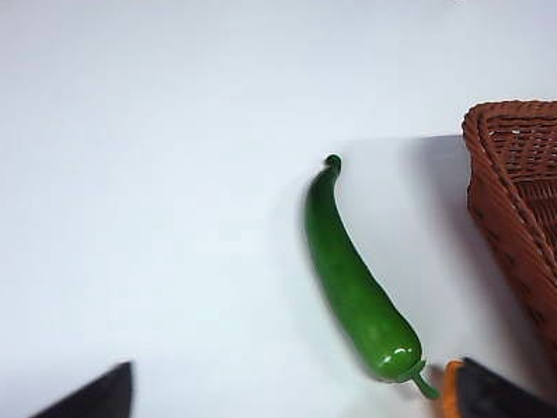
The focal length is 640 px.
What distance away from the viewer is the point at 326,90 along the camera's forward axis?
49.2 centimetres

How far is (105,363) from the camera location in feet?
1.041

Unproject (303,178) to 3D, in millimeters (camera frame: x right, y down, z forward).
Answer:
(17, -20, 432)

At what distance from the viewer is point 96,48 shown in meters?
0.443

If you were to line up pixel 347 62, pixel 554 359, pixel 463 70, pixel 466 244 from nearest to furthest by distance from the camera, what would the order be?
pixel 554 359
pixel 466 244
pixel 347 62
pixel 463 70

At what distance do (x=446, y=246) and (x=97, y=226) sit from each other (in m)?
0.229

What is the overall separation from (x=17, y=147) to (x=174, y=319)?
138 millimetres

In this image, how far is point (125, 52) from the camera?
1.473 ft

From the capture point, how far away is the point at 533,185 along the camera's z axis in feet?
1.509

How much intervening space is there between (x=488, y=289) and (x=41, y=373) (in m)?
0.281

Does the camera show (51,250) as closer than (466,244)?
Yes

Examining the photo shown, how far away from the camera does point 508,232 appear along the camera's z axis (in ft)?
1.245

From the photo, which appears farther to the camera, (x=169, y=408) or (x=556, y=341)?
(x=556, y=341)

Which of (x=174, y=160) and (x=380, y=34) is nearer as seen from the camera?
(x=174, y=160)

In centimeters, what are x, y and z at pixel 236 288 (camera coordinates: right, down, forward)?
(-2.4, 4.6, 36.6)

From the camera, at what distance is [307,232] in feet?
1.273

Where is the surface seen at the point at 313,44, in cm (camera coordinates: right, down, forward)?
(2.8, -13.2, 52.1)

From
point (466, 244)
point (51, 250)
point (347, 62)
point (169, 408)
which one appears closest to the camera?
point (169, 408)

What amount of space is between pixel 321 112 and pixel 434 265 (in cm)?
14.2

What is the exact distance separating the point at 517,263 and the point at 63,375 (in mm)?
265

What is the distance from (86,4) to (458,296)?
0.326 meters

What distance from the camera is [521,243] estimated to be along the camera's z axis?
362 millimetres

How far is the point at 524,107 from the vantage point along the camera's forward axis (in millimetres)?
429
